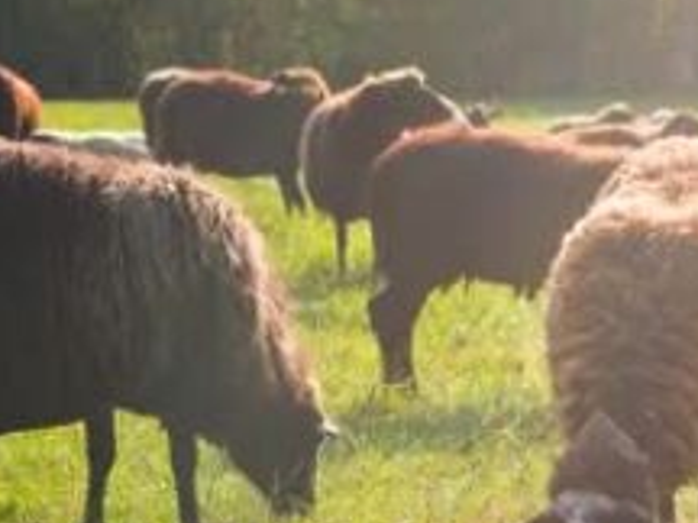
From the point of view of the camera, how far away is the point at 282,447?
5.91 m

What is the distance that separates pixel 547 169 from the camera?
826 cm

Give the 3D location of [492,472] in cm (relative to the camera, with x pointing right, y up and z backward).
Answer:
(67, -99, -658)

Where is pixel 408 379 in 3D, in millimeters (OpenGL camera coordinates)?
(361, -707, -8457)

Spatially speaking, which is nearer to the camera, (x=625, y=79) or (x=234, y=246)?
(x=234, y=246)

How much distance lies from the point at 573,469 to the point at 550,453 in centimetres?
261

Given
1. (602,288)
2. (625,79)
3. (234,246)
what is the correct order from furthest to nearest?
(625,79) → (234,246) → (602,288)

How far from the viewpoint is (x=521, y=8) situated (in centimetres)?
4556

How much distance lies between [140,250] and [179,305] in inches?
10.7

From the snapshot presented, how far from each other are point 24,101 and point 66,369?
56.9 feet

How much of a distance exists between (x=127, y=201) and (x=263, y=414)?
1044mm

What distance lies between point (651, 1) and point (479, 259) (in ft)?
130

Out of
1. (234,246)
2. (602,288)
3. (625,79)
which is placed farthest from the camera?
(625,79)

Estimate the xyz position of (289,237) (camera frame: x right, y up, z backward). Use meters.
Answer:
(-0.61, 0.25, -14.56)

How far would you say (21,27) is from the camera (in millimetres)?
48743

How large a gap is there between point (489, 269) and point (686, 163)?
2.45 meters

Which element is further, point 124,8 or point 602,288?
point 124,8

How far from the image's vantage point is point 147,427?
7731 millimetres

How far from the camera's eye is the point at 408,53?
4650cm

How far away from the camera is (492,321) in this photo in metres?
10.4

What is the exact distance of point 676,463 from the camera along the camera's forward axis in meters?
4.47

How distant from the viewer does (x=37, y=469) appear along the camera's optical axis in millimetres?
6753
